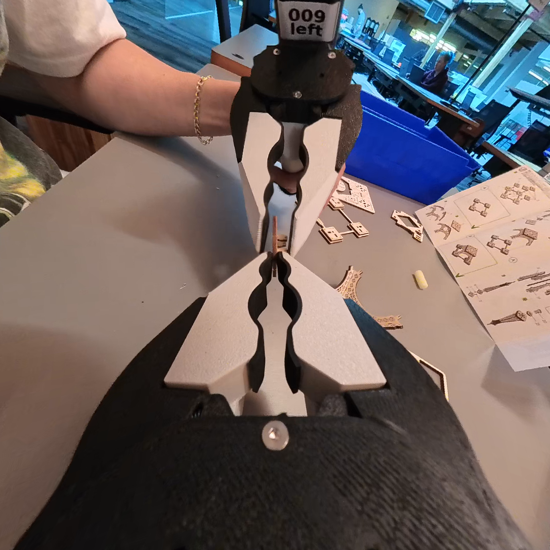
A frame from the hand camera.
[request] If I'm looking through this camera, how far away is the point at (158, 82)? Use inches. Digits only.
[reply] 9.9
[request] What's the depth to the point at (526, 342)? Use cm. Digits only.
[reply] 25.8
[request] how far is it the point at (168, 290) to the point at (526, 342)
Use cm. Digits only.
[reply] 37.8
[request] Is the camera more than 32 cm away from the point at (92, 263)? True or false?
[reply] False
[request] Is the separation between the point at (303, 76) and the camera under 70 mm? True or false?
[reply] False
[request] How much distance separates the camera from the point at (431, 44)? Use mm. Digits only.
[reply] 4726
